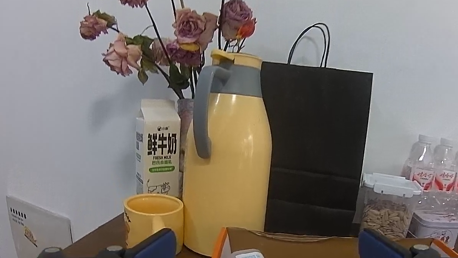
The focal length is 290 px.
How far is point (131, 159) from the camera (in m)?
0.700
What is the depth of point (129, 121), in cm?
68.6
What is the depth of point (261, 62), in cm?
43.3
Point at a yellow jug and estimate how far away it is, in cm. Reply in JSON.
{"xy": [228, 153], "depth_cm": 40.2}
